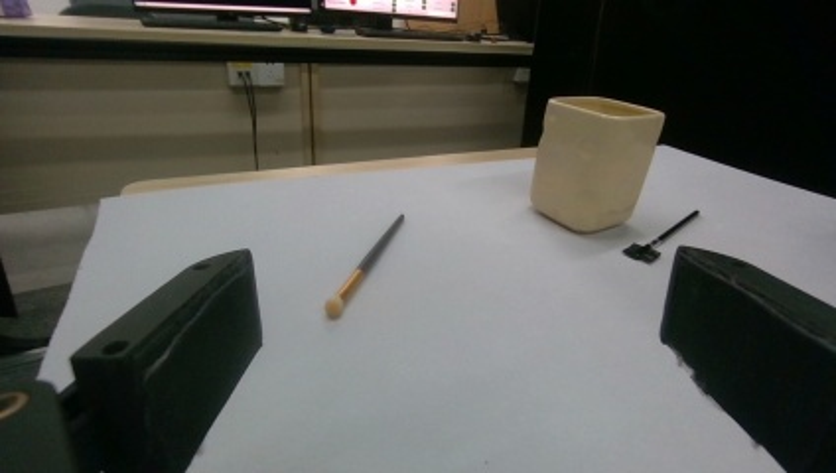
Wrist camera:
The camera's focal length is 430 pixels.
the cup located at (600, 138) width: 97 mm.
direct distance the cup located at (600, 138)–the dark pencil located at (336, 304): 253 mm.
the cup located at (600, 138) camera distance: 355 mm.
